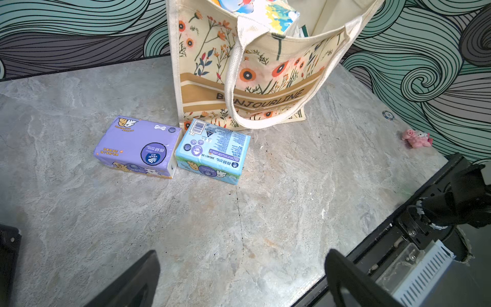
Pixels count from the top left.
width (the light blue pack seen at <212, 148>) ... 13.5 cm
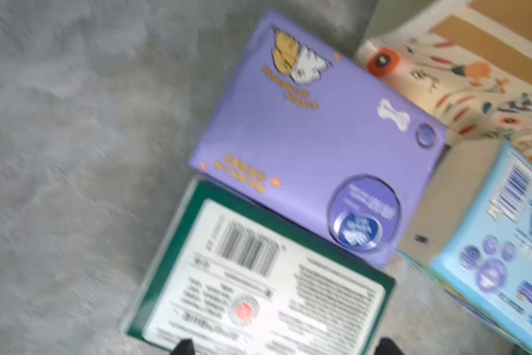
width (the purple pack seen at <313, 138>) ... 9.4 cm
